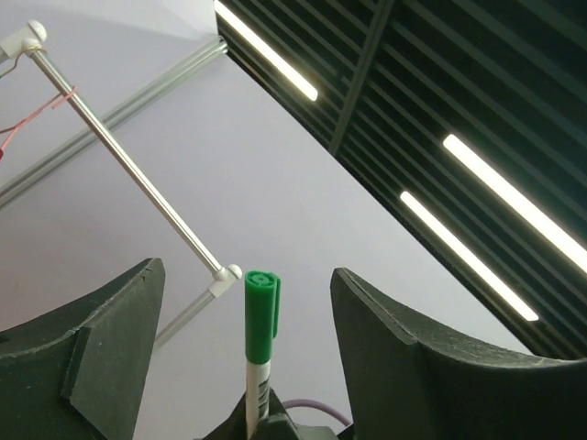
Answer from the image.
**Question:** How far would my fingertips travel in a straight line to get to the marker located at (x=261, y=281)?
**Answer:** around 0.5 inches

